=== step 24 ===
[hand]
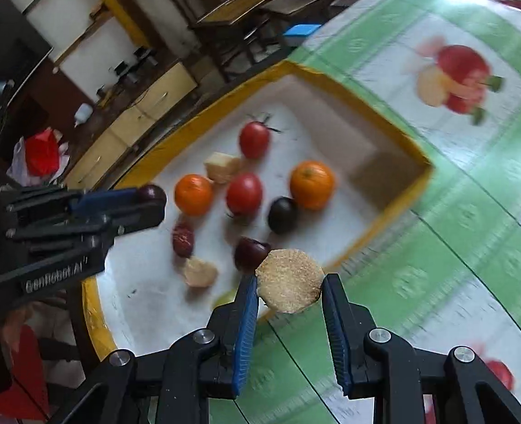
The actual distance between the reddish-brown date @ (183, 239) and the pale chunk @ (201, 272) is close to 3.7 cm.
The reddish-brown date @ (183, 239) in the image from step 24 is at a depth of 23.5 cm.
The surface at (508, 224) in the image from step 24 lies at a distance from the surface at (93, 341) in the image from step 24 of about 35.1 cm.
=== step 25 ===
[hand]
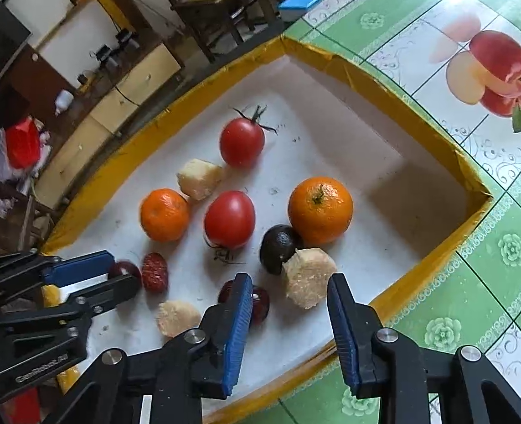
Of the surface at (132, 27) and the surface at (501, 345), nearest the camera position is the surface at (501, 345).
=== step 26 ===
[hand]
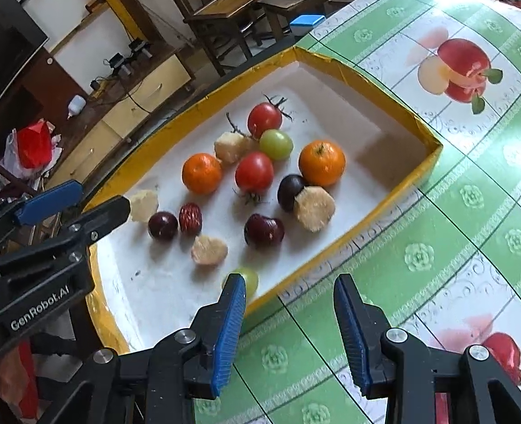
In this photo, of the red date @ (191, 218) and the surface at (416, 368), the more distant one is the red date @ (191, 218).
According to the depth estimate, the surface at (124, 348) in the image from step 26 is 19.1 cm from the camera.
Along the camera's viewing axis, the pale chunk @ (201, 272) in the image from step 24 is 21.4 cm out.
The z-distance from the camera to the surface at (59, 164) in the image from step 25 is 139.0 cm.
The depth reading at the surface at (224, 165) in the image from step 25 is 20.1 cm.
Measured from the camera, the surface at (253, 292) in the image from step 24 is 10.9 cm away.
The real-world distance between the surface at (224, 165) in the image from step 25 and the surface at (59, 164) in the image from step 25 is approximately 172.3 cm.
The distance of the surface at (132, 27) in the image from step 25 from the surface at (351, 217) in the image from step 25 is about 192.8 cm.
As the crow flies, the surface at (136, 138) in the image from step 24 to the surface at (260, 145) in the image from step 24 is 163.2 cm.
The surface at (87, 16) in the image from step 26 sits 120.7 cm from the camera.
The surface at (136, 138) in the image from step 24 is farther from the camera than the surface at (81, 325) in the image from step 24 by 134.2 cm.
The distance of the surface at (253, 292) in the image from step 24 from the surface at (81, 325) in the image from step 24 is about 28.7 cm.
